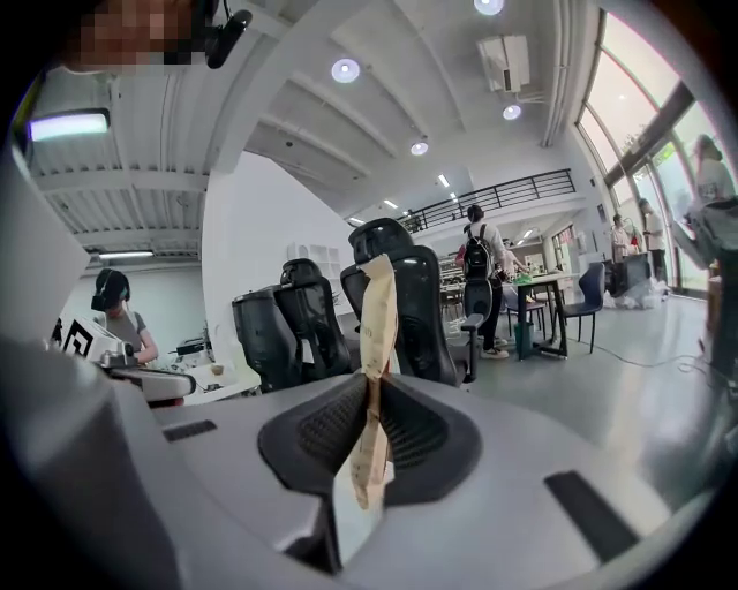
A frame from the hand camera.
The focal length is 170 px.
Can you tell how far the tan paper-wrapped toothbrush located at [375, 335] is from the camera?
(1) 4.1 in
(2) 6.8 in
(1) 4.1 in
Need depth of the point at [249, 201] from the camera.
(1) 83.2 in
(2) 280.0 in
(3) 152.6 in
(1) 83.2 in
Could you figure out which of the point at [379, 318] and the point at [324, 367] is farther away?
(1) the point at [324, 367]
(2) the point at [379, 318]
(1) the point at [324, 367]
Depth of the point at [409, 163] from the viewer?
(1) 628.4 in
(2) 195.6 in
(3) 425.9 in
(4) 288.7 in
(2) 195.6 in
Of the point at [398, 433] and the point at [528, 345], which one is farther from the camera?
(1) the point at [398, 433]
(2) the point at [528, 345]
(2) the point at [528, 345]
